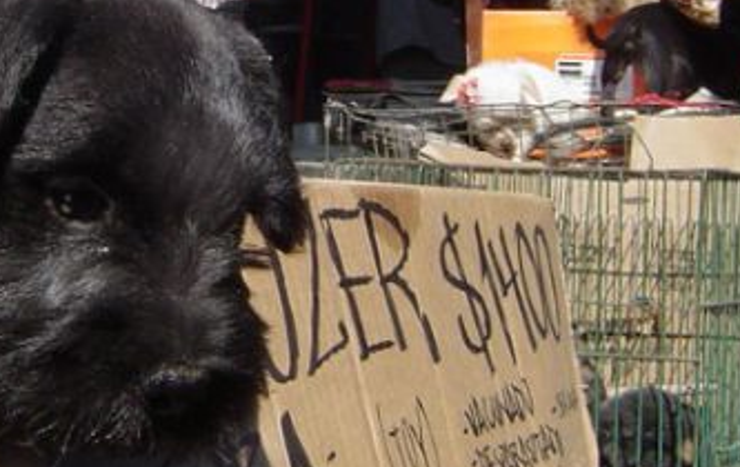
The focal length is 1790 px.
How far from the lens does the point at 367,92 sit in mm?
5343

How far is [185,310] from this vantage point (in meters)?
1.85

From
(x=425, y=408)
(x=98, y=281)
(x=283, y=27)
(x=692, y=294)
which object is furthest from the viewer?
(x=283, y=27)

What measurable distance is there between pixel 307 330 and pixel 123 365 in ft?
2.27

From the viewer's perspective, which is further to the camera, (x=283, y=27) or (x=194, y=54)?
(x=283, y=27)

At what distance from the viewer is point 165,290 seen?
6.11 ft

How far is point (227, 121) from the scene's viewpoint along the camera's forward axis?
2050 mm

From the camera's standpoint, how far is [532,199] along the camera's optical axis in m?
3.33

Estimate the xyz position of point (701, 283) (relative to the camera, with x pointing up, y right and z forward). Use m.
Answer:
(-0.10, 0.67, 3.66)

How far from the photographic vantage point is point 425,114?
4545 mm

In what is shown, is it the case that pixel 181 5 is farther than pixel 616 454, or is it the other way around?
pixel 616 454

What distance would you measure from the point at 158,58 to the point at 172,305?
0.34 meters

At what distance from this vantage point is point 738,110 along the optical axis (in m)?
4.57

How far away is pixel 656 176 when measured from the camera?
363 cm

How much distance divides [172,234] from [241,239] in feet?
0.74

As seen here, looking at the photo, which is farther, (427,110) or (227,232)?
(427,110)

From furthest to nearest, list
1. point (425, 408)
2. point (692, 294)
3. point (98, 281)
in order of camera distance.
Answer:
point (692, 294) → point (425, 408) → point (98, 281)

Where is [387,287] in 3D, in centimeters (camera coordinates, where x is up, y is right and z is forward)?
(-8, 3, 273)

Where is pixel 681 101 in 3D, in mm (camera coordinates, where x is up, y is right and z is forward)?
(355, 834, 4813)

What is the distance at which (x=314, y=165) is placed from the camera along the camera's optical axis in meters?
4.20

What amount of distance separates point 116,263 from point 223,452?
1.40 ft

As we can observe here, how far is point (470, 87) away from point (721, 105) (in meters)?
0.81

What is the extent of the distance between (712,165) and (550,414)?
1.30 metres
